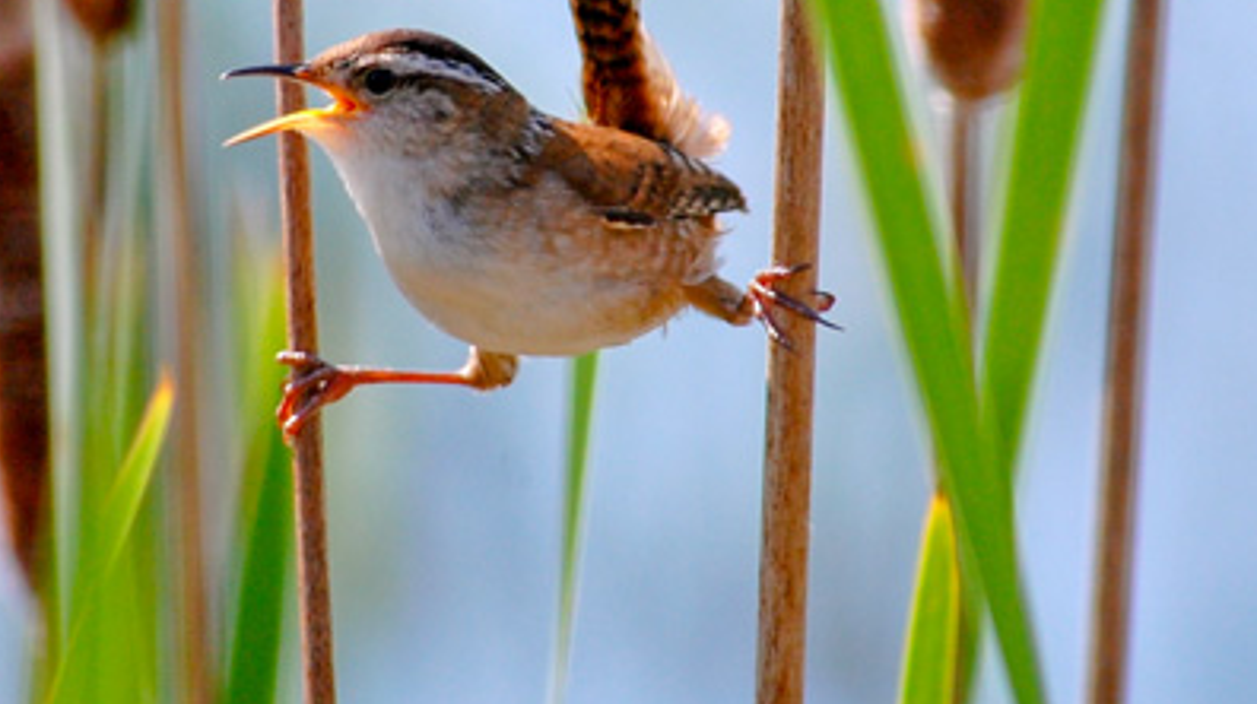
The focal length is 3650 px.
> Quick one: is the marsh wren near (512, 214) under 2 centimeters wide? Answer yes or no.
no
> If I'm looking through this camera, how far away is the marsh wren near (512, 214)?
Estimated at 0.460 meters.
